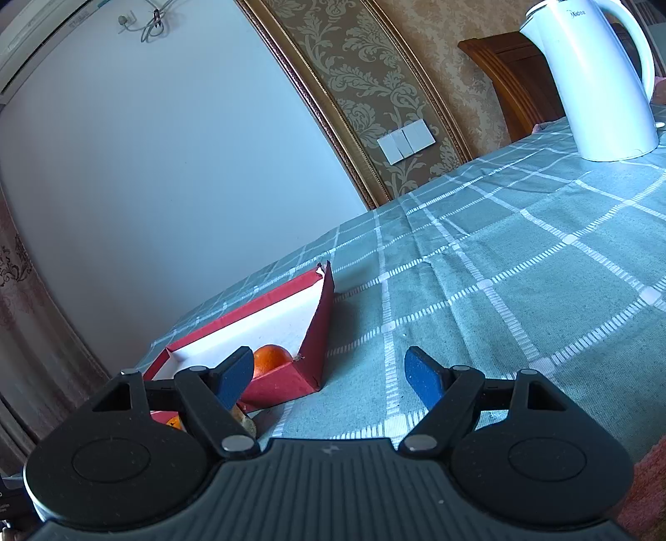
### Along the viewing direction, how far away is the surface at (447, 359)?
18.6 centimeters.

### I'd like the distance from the camera to the surface at (251, 67).
79.2 centimeters.

### how far away is the surface at (361, 164) from the surface at (447, 359)
77.8 centimeters.

